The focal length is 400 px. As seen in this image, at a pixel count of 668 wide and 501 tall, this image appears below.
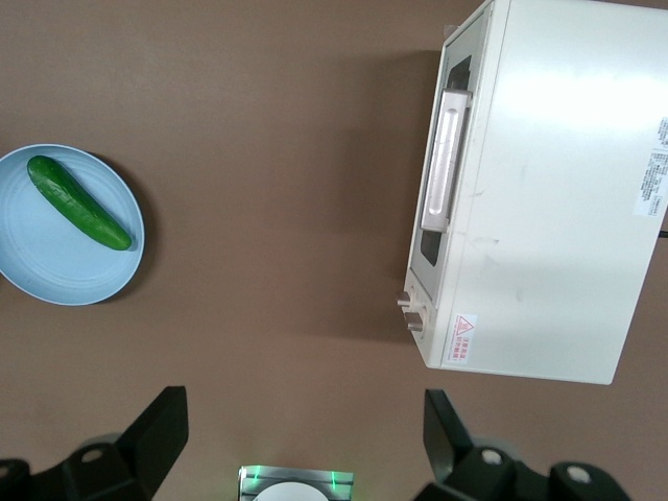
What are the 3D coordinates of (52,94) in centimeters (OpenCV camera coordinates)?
(-38.3, -21.0, 53.3)

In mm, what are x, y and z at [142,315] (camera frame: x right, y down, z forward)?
(-300, 99, 612)

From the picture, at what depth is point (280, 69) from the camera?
535 millimetres

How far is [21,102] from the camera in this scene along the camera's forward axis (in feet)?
1.753

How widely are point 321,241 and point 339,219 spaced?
4.2 centimetres

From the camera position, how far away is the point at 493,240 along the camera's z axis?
0.383m

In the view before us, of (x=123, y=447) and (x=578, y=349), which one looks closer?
(x=123, y=447)

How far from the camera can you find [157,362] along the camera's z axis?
2.072ft

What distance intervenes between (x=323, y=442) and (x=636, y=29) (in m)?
0.672

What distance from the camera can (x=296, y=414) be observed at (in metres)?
0.661

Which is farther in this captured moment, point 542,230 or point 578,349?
point 578,349

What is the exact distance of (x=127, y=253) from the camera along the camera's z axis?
57.7 cm

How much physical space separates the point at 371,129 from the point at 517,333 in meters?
0.323

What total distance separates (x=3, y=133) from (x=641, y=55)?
74.5cm

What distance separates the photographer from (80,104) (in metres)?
0.537

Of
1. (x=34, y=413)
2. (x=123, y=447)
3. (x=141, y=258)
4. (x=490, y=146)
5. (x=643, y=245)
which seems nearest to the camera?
(x=123, y=447)

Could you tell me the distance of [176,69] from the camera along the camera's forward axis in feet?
1.742
